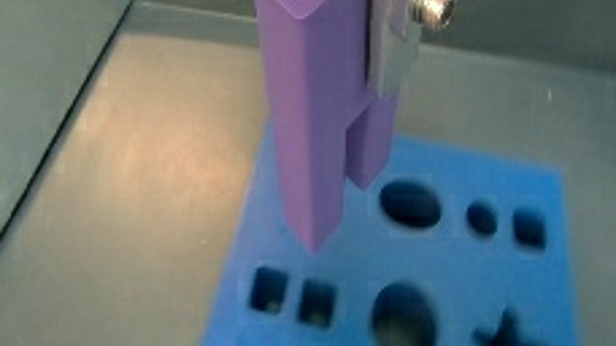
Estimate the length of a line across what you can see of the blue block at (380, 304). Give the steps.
Real size: about 22.9 cm
Edge pixels: (217, 304), (571, 304)
Size in the image = 571 - 217 = 354 px
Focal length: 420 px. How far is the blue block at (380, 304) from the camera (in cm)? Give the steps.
Distance = focal length * real size / size in the image = 420 * 22.9 / 354 = 27.2 cm
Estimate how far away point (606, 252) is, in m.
0.341
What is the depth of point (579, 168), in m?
0.379
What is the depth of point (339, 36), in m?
0.123
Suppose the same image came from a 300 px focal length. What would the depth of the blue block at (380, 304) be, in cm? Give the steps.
Distance = focal length * real size / size in the image = 300 * 22.9 / 354 = 19.4 cm
